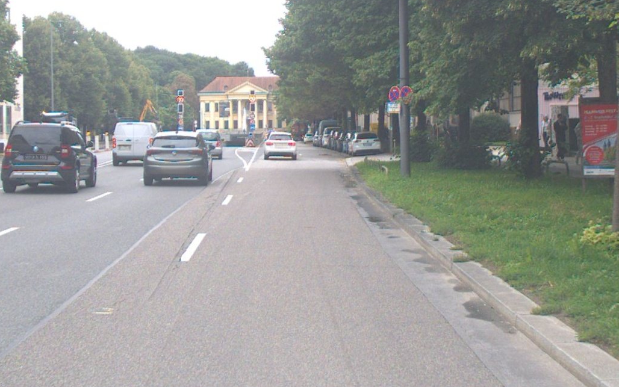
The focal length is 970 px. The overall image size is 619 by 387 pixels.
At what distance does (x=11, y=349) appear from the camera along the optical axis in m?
6.89

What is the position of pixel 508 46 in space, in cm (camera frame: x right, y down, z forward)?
(355, -250, 1726)

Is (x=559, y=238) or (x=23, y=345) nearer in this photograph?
(x=23, y=345)

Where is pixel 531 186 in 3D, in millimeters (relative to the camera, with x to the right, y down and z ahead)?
(4608, -150, 20284)

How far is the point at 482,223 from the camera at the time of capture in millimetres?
13400

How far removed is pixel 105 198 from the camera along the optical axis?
22.5 meters

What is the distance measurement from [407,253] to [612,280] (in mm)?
4026

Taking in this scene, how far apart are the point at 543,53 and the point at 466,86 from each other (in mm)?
5722

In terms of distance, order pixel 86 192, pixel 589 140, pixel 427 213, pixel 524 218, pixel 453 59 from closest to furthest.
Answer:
pixel 524 218, pixel 427 213, pixel 589 140, pixel 453 59, pixel 86 192

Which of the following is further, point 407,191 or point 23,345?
point 407,191

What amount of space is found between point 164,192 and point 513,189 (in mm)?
9174

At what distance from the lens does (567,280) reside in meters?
8.94

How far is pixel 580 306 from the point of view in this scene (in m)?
7.63

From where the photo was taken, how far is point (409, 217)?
16.3 metres

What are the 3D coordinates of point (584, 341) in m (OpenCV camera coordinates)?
(1.89, 0.97, 6.80)

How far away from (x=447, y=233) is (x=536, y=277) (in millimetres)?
4263

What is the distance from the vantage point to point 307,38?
3247cm

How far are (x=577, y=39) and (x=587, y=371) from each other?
902 cm

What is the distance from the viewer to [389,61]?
92.5ft

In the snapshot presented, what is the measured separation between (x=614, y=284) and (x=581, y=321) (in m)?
1.09

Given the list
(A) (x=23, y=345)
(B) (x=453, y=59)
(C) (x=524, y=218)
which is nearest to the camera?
(A) (x=23, y=345)

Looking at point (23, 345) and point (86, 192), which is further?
point (86, 192)

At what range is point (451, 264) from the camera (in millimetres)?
11140
